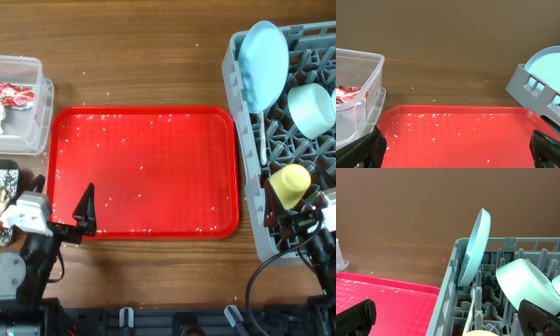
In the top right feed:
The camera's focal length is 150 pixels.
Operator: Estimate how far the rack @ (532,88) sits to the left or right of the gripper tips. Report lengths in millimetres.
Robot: My estimate is 220 millimetres to the right.
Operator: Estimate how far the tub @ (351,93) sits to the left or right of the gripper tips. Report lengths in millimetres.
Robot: My estimate is 246 millimetres to the left.
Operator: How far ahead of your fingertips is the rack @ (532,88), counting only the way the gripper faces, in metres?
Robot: 0.326 metres ahead.
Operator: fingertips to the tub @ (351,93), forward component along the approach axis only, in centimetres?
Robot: About 22.8 centimetres.
